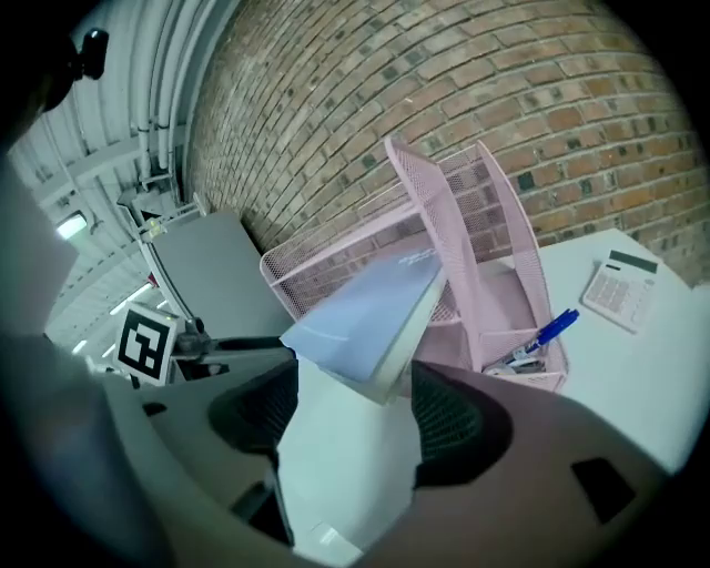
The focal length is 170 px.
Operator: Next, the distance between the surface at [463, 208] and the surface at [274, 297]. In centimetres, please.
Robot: 97.7 centimetres
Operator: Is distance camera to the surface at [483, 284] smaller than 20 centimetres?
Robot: no
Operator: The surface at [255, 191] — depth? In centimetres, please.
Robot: 74.1 centimetres
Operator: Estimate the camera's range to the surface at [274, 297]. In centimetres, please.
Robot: 92.5 centimetres
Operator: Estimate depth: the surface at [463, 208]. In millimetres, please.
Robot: 378 millimetres
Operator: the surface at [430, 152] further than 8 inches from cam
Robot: yes
